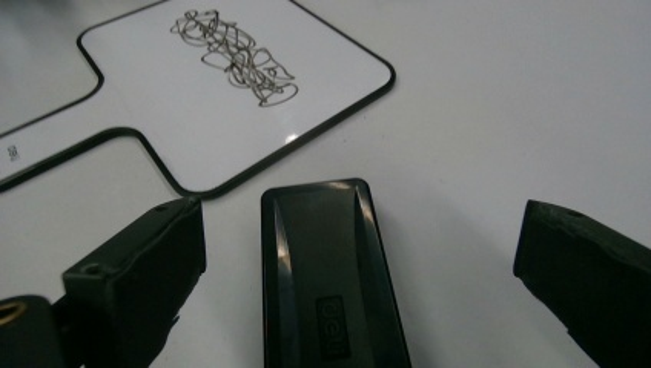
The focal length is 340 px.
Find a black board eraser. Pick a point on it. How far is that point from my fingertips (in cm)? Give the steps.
Where the fingertips would meet: at (351, 203), depth ≈ 11.2 cm
Black board eraser: at (333, 327), depth ≈ 11.6 cm
Ahead = object depth - fingertip depth = 11.6 - 11.2 = 0.4 cm
Right of the fingertips ≈ -0.6 cm
Down from the fingertips ≈ 4.4 cm
Total distance = √(ahead² + right² + down²) = √(0.4² + (-0.6)² + 4.4²) = 4.5 cm
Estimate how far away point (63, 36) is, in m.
0.270
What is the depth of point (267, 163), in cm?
18.7
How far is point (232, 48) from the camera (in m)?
0.247
